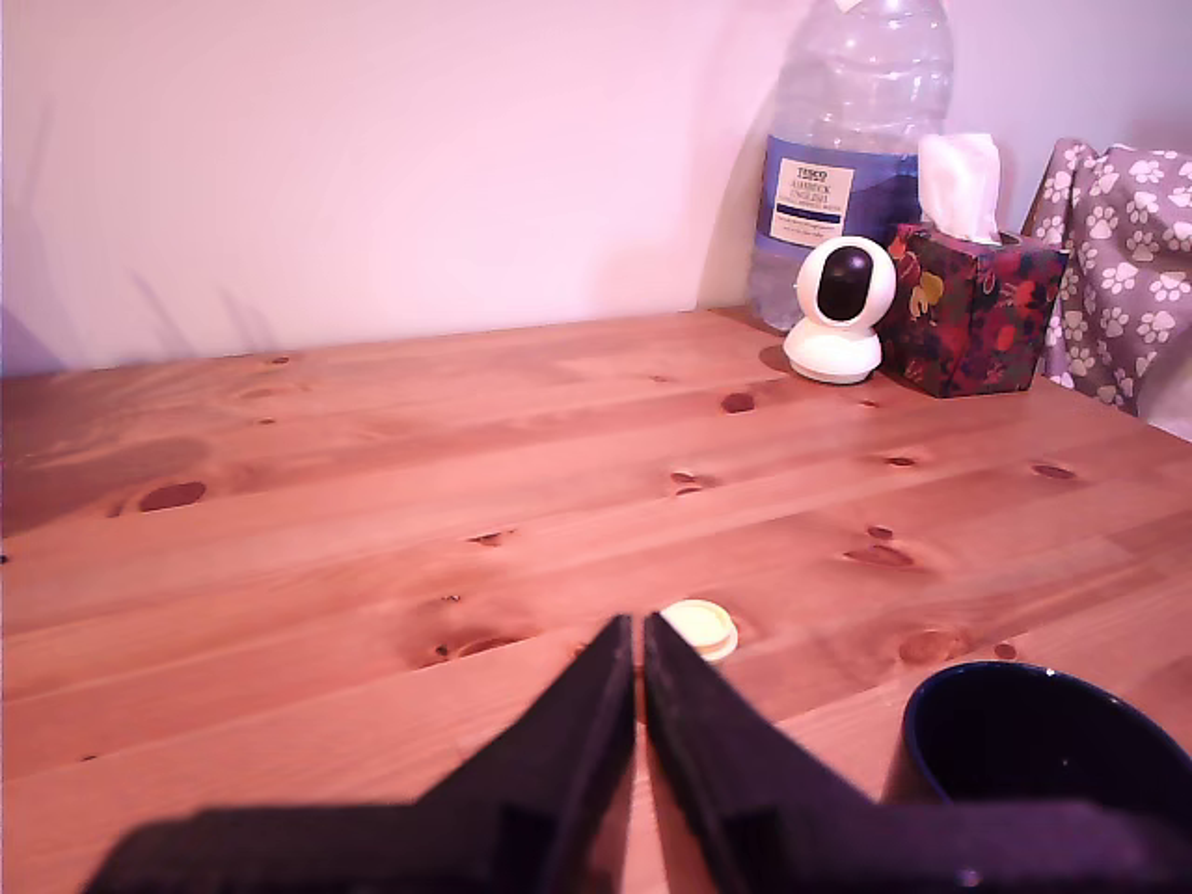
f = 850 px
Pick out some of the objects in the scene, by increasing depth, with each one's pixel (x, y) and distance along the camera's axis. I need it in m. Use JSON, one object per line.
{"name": "dark blue cup", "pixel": [982, 731], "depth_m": 0.284}
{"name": "cream round disc", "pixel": [703, 623], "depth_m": 0.367}
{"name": "floral tissue box", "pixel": [965, 317], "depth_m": 0.672}
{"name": "white security camera", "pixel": [846, 284], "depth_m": 0.692}
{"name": "large plastic water bottle", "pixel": [861, 82], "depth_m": 0.721}
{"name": "grey paw print fabric", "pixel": [1122, 215], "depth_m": 0.821}

